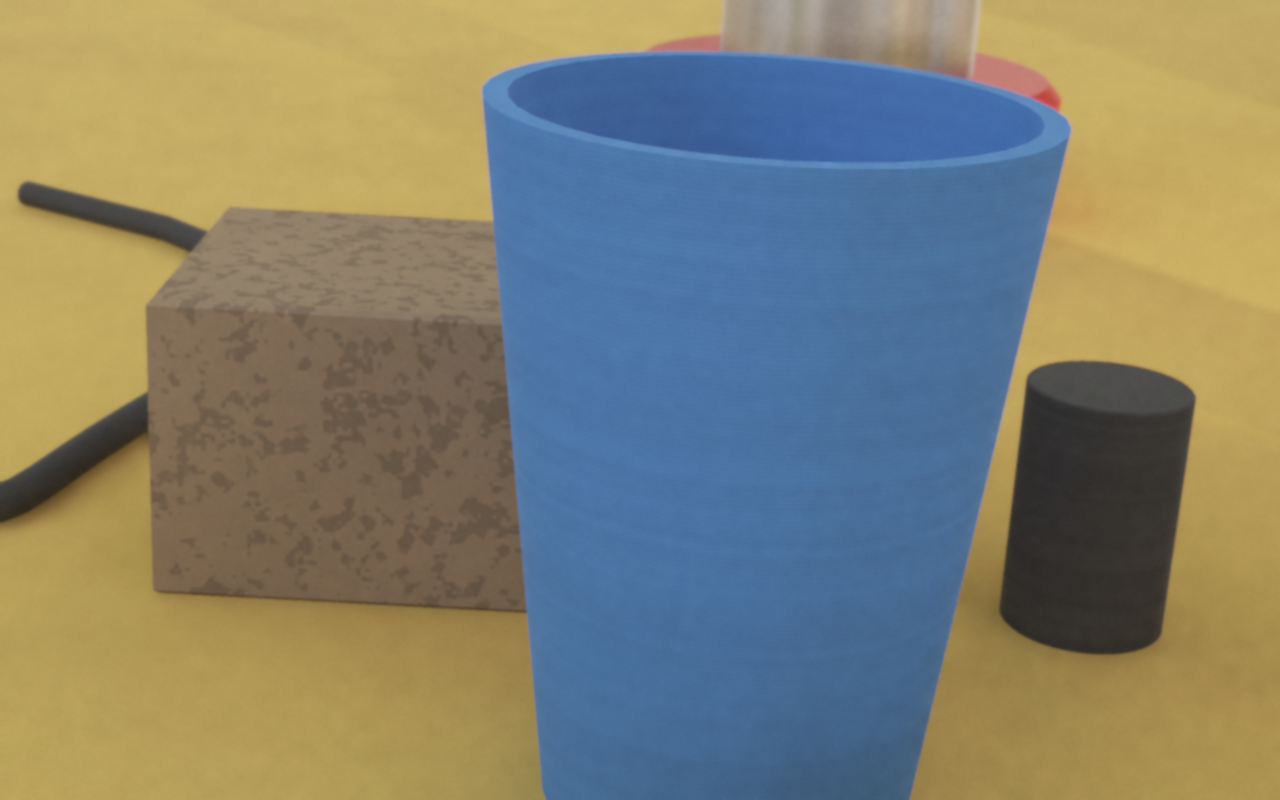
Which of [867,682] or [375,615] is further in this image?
[375,615]

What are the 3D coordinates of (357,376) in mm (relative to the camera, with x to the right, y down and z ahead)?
(-42, -3, 308)

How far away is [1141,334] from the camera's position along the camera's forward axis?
481mm

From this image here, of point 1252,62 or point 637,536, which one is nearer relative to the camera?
point 637,536

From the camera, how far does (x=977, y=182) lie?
0.721ft

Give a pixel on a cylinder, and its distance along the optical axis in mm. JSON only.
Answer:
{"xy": [1095, 505], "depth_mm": 310}

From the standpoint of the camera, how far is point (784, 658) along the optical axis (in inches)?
9.37

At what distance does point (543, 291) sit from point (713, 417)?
2.4 centimetres

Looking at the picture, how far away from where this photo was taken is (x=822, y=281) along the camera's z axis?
0.715 feet

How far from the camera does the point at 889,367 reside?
22.5 cm

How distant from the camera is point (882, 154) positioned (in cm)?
27.2

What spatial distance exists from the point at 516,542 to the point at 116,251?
0.222 metres

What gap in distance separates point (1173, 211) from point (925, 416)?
0.394 metres

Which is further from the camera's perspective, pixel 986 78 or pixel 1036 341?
pixel 986 78

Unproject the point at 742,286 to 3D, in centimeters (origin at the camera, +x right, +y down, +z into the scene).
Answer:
(1.1, -1.2, 21.8)

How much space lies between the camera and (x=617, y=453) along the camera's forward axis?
23.2cm

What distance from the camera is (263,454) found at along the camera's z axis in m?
0.312

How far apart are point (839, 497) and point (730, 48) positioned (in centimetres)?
37.0
